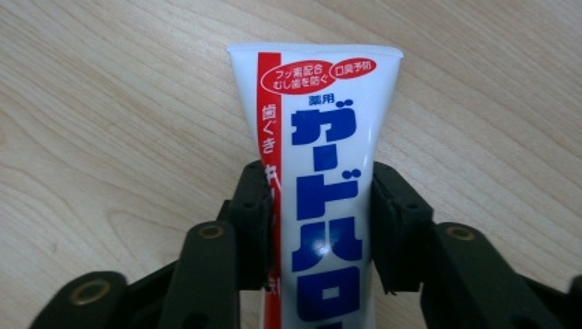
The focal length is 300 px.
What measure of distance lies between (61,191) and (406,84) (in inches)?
5.80

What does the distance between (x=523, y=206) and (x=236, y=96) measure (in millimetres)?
122

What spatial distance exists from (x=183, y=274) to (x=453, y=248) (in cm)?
5.4

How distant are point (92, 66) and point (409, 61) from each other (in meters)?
0.130

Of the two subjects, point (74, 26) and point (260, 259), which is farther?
point (74, 26)

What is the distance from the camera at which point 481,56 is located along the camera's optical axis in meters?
0.119

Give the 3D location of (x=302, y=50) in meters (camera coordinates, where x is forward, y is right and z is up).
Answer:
(0.088, 0.004, 0.034)

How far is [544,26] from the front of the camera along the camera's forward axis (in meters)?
0.119

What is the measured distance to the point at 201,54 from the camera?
0.122 meters

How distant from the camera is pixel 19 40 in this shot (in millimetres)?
124

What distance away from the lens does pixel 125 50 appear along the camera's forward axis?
0.122 meters

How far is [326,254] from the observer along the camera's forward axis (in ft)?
0.260

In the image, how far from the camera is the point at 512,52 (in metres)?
0.119

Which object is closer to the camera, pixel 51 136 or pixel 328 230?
pixel 328 230

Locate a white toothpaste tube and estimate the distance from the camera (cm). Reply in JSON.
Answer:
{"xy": [323, 150], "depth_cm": 8.2}

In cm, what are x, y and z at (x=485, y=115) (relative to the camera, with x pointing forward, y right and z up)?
(11.8, 7.8, 1.9)

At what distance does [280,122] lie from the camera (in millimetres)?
84
